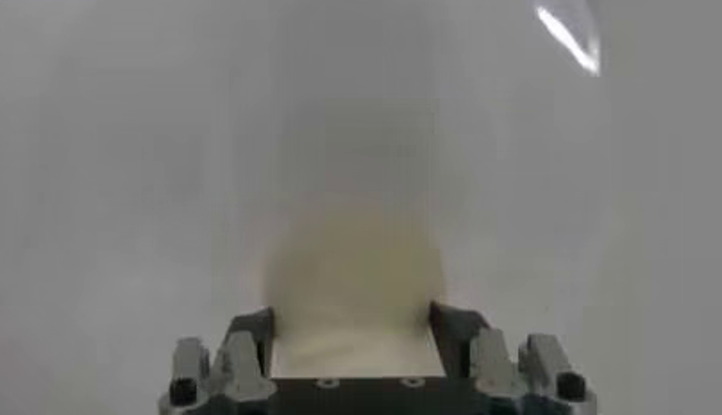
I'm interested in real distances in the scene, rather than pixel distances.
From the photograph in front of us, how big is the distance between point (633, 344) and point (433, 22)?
0.228 meters

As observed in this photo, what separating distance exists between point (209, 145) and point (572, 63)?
7.07 inches

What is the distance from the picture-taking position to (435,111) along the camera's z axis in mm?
283

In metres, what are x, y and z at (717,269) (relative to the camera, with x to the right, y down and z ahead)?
(0.223, 0.038, 0.381)

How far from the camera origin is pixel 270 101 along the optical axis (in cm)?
25.4

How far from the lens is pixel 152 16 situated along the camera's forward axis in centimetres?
23.0

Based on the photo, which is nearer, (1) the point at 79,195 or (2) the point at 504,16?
(1) the point at 79,195

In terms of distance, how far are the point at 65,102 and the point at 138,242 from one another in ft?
0.204

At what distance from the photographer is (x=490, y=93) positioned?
290mm

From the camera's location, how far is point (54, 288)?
0.741 feet

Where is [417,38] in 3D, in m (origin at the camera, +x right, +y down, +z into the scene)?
(0.026, -0.079, 0.275)

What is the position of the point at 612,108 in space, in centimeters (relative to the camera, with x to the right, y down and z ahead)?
(13.9, -5.5, 33.2)

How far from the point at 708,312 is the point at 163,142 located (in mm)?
346

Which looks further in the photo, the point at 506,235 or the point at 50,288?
the point at 506,235

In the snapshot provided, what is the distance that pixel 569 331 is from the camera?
33.4 cm

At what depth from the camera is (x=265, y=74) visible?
0.826 ft

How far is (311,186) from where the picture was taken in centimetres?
26.7

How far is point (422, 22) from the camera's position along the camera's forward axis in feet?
0.900

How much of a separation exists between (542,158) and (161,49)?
19.0 cm

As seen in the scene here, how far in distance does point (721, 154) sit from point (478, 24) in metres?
0.195

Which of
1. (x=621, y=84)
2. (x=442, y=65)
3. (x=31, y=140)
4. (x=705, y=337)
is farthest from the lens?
(x=705, y=337)

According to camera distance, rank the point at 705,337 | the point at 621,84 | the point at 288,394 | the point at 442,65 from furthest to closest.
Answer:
the point at 705,337, the point at 621,84, the point at 442,65, the point at 288,394

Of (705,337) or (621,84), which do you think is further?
(705,337)
